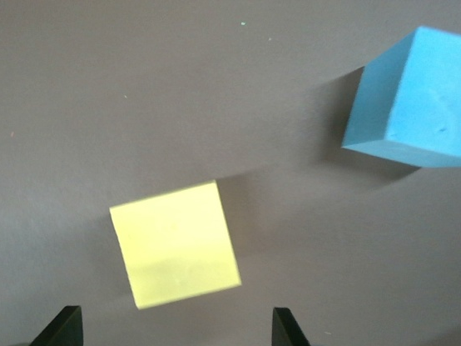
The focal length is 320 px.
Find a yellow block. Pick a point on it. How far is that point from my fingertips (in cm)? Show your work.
Where the fingertips would meet: pixel (177, 325), depth ≈ 16.4 cm
Yellow block: pixel (173, 237), depth ≈ 17.9 cm
Forward = object depth − fingertip depth = 17.9 − 16.4 = 1.5 cm
Right of the fingertips ≈ -0.3 cm
Down from the fingertips ≈ -4.4 cm
Distance = √(forward² + right² + down²) = √(1.5² + (-0.3)² + (-4.4)²) = 4.7 cm
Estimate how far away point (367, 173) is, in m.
0.23
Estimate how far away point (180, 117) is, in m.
0.23
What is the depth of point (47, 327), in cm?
12.8
